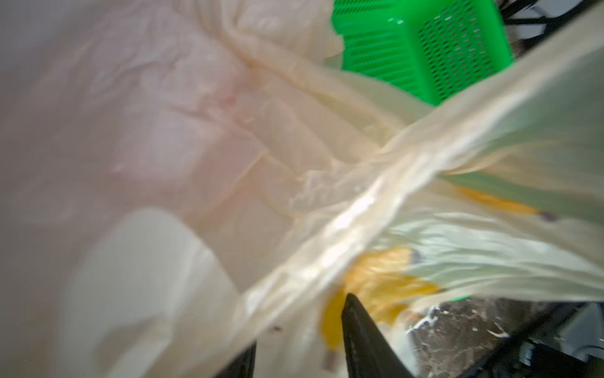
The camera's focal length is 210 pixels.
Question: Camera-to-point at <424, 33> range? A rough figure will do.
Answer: About 35 centimetres.

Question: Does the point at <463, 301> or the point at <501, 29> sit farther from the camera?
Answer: The point at <463, 301>.

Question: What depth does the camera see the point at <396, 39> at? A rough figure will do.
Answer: About 35 centimetres.

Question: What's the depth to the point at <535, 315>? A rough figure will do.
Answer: About 41 centimetres.

